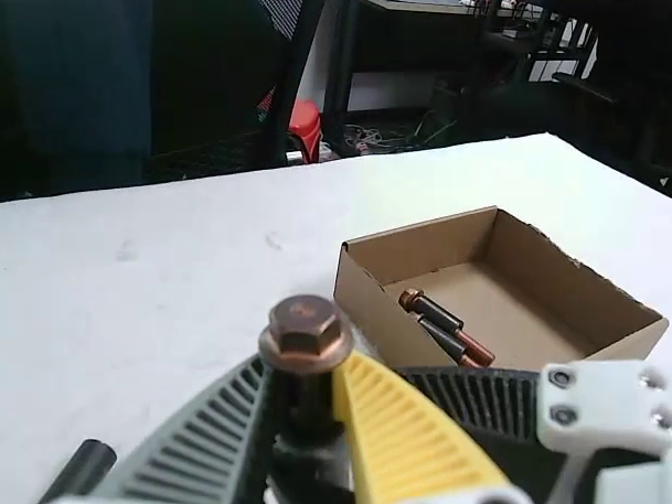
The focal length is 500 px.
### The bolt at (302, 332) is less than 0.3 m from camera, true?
Yes.

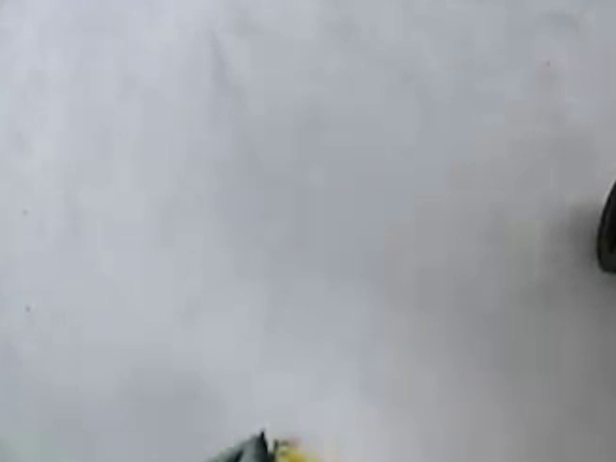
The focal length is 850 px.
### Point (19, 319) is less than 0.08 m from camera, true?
No.

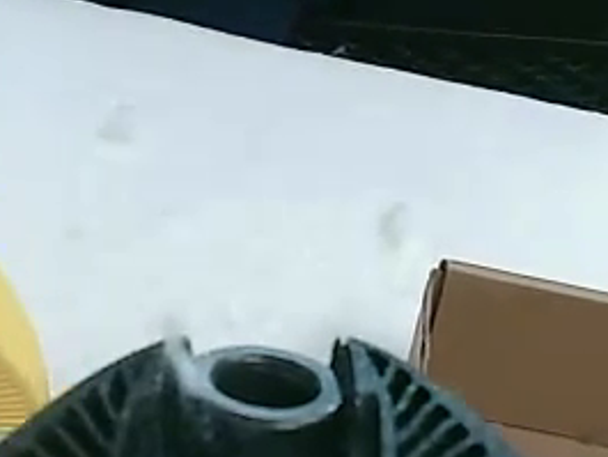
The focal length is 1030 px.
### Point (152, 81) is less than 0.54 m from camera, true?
Yes.

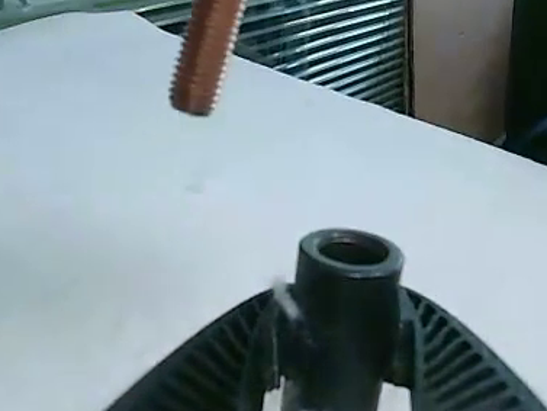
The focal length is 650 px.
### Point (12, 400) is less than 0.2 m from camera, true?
No.

